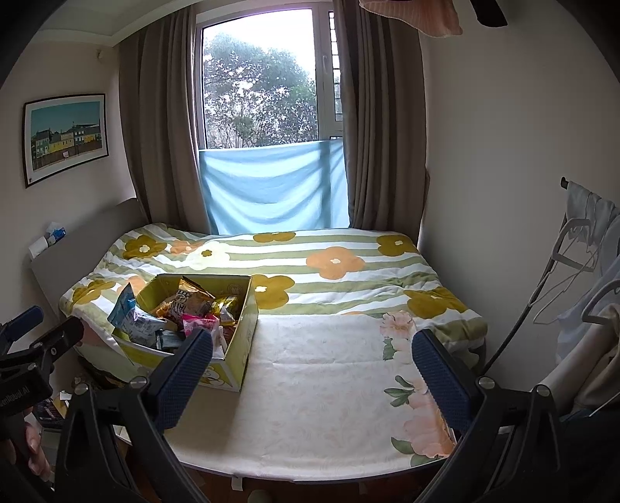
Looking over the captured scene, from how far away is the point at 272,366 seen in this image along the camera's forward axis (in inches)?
19.22

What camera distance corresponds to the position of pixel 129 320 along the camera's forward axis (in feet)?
1.252

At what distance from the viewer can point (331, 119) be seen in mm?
1430

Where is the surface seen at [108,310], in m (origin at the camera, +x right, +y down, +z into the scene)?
(-0.869, 0.195, 0.736)

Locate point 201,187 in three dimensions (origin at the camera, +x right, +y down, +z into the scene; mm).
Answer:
(-809, -575, 1576)

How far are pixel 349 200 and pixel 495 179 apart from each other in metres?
0.987

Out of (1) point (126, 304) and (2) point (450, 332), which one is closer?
(1) point (126, 304)

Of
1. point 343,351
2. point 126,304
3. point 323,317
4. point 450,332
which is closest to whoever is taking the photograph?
point 126,304

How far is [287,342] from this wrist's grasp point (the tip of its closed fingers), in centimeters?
45.2

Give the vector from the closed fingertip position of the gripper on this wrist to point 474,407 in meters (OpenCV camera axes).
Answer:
(0.056, 0.013, -0.072)

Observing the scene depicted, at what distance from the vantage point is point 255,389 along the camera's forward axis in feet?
1.433

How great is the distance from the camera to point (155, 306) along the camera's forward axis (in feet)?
1.857

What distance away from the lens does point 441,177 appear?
3.772 feet

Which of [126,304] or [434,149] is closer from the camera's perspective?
[126,304]

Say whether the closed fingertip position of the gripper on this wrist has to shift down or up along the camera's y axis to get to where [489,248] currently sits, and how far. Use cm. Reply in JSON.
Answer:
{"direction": "up", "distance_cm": 10.4}

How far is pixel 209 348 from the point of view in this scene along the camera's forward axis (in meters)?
0.107

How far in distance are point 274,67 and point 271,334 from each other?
5.628 ft

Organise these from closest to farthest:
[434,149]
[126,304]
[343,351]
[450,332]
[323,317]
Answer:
[126,304] < [343,351] < [323,317] < [450,332] < [434,149]

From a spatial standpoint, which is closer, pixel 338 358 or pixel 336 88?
pixel 338 358

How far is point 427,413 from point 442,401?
403 mm

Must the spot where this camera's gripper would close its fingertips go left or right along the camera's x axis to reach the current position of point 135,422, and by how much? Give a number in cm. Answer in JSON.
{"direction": "left", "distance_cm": 5.4}

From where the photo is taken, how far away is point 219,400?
40.8 centimetres

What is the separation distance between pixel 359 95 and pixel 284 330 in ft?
4.505

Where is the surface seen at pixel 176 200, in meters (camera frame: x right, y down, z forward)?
(-1.060, -0.508, 1.624)

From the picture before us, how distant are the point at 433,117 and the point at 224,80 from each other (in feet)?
4.761

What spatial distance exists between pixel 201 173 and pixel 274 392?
5.450ft

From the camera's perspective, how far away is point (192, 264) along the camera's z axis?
4.069 ft
